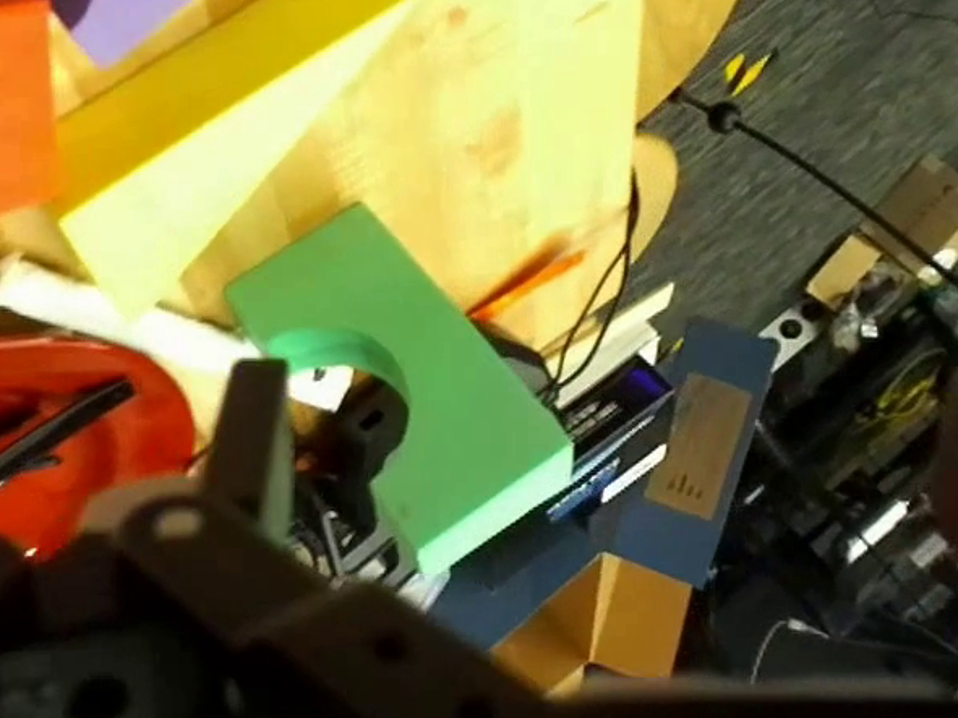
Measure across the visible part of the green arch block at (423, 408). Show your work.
True size ≈ 15.9 cm
Endpoints: (299, 240), (509, 525)
Size in the image = √((509 − 299)² + (525 − 240)²) = 354 px
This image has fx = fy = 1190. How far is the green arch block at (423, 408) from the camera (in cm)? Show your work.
Distance from the camera = focal length × true size ÷ size in the image = 1190 × 15.9 ÷ 354 = 53.4 cm
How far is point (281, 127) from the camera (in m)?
0.418
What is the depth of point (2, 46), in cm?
32.5
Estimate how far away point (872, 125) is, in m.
3.402
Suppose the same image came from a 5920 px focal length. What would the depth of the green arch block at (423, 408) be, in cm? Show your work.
Distance from the camera = focal length × true size ÷ size in the image = 5920 × 15.9 ÷ 354 = 265.9 cm
